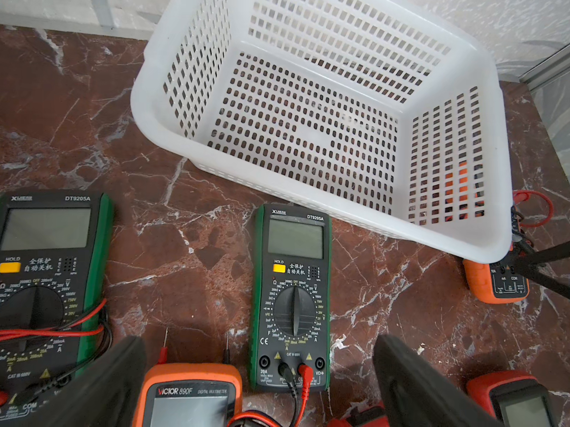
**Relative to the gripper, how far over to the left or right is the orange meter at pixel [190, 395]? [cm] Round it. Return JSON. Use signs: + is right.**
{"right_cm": -5}

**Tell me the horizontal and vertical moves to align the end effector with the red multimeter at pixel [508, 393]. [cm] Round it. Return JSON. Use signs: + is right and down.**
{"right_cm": 27, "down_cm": 20}

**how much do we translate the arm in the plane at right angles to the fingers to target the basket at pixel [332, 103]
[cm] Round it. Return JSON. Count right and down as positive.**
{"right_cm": 11, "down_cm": -6}

